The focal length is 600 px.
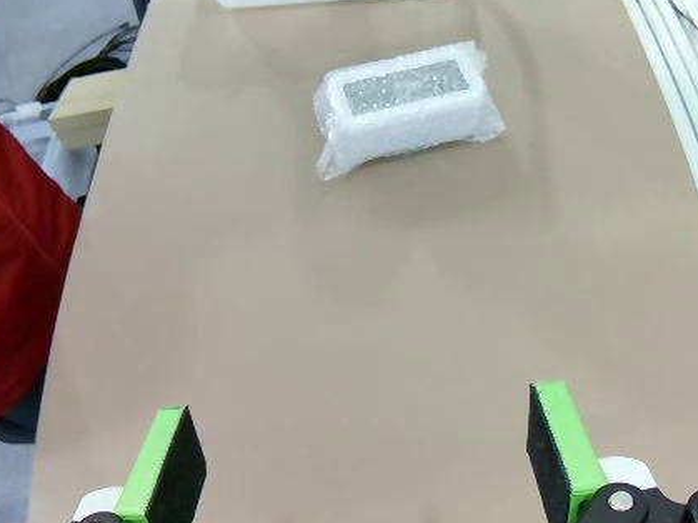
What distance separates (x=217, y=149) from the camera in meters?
0.586

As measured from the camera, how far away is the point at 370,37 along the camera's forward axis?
2.093 ft

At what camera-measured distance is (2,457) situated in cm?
141.3

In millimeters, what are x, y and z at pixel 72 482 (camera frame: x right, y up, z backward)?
(-229, -184, -445)

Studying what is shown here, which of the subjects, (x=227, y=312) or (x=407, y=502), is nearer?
(x=407, y=502)

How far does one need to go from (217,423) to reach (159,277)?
0.148 m

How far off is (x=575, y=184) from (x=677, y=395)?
0.687 ft

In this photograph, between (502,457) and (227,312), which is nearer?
(502,457)

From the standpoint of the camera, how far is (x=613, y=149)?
0.534 m

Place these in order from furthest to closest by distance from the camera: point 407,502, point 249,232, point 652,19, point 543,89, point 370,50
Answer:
1. point 652,19
2. point 370,50
3. point 543,89
4. point 249,232
5. point 407,502

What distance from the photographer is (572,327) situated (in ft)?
1.509

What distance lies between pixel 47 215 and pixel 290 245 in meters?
0.390

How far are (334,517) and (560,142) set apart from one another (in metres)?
0.388

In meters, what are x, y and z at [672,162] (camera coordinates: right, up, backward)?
(0.310, 0.093, -0.520)

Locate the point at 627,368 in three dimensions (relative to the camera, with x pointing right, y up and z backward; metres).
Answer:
(0.218, -0.086, -0.437)

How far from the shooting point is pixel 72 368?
492 millimetres

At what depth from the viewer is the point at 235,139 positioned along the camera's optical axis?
590 mm

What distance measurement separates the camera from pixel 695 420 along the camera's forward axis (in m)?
0.408

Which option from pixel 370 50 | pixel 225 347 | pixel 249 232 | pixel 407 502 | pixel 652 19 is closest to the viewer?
pixel 407 502

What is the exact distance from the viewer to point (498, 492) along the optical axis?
1.338 ft

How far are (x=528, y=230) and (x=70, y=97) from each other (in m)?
1.573

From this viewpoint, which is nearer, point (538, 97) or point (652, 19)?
point (538, 97)

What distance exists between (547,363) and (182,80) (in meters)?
0.482
